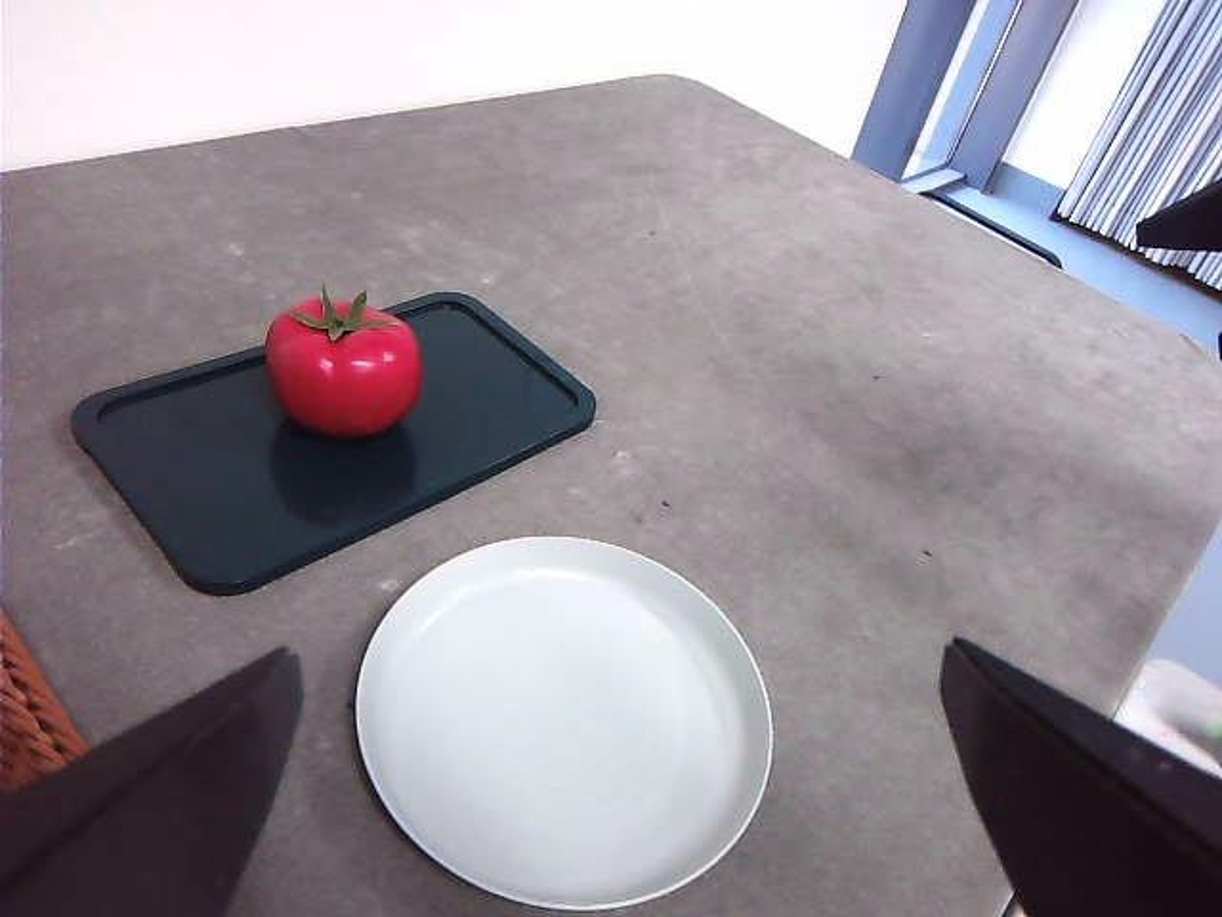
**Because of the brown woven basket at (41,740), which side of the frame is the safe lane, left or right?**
Right.

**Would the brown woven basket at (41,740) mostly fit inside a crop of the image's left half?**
Yes.

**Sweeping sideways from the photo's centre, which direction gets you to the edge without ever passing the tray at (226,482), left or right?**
Right.

